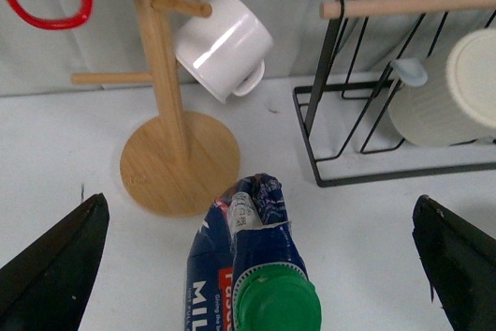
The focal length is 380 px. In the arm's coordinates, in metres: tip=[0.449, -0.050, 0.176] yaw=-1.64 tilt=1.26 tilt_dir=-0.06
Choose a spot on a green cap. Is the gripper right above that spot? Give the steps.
Green cap: at (276, 310)
Going straight down, the gripper lands at: (242, 264)
Offset right in the picture ≈ 0.011 m
Offset up in the picture ≈ -0.015 m
Picture right, in the arm's axes = (cos(yaw), sin(yaw)) = (cos(-1.64), sin(-1.64)) = (-0.069, -0.998)
Picture up, in the arm's axes = (-sin(yaw), cos(yaw)) = (0.998, -0.069)
Move = offset right × picture right + offset up × picture up = 0.011 × (-0.069, -0.998) + (-0.015) × (0.998, -0.069) = (-0.016, -0.010) m
New position = tip + move = (0.449, -0.050) + (-0.016, -0.010) = (0.433, -0.060) m
Distance to move = √((-0.016)² + (-0.010)²) = 0.019 m
Lined up (within 0.02 m)? 0.019 < 0.02, so yes
